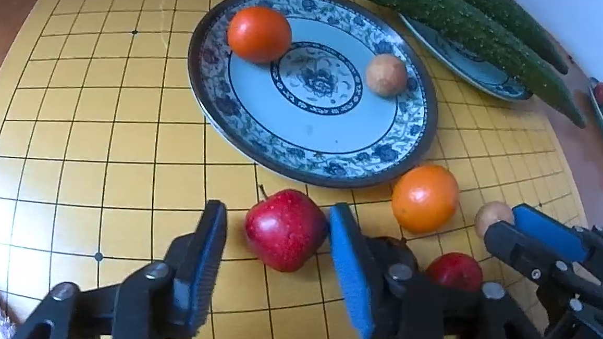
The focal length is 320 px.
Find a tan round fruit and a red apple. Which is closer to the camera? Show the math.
Tan round fruit: at (386, 74), depth ≈ 17.0 cm
Red apple: at (285, 229), depth ≈ 10.9 cm
Depths: 10.9 < 17.0
Closer: red apple
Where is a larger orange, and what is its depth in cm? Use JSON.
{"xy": [425, 199], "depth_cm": 12.8}
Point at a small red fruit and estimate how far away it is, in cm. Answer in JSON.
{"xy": [454, 269], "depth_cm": 11.4}
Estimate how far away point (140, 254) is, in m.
0.118
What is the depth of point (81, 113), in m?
0.145
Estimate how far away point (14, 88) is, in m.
0.142
